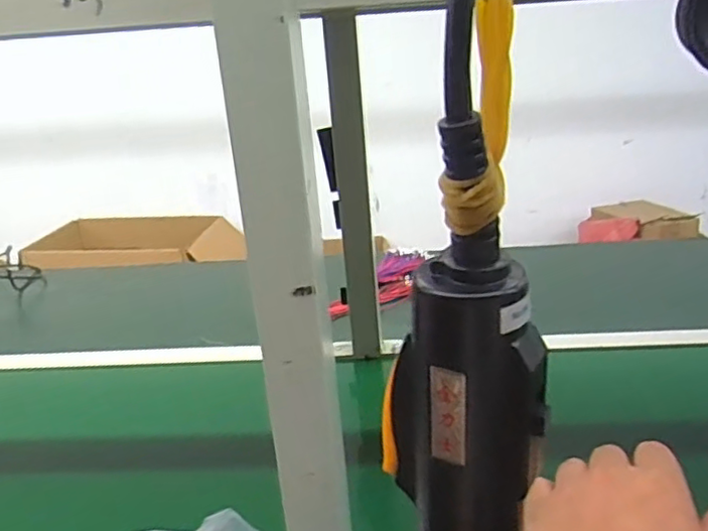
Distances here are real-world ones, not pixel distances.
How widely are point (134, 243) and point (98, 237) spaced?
15.1 centimetres

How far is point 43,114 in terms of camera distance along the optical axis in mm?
2553

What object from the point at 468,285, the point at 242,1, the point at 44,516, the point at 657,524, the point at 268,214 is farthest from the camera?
the point at 44,516

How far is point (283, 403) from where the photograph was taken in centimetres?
42.0

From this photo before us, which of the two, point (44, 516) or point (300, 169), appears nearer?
point (300, 169)

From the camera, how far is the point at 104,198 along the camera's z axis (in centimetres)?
260.2

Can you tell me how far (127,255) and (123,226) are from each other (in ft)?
1.346

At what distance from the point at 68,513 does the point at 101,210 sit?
1944 mm

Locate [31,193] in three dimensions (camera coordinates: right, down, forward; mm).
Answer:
(-1310, -292, 2681)

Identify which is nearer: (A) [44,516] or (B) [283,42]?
(B) [283,42]

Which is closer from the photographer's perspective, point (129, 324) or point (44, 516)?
point (44, 516)

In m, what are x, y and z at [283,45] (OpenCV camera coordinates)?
(-0.037, -0.115, 0.340)

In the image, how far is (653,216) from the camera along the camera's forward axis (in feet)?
6.099

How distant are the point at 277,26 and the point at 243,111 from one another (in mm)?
49

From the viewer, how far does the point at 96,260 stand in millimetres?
2256

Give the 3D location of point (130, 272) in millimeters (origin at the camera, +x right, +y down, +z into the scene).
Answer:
(-460, 14, 1351)

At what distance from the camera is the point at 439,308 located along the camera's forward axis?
0.170m

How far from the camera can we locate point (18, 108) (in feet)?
8.404

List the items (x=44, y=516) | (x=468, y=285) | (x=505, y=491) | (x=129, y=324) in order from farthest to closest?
1. (x=129, y=324)
2. (x=44, y=516)
3. (x=505, y=491)
4. (x=468, y=285)

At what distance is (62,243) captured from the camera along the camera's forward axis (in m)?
2.643

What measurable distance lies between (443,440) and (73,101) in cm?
265.3

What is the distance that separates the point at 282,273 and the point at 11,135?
8.609 ft

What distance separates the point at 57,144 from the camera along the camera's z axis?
2.589 metres
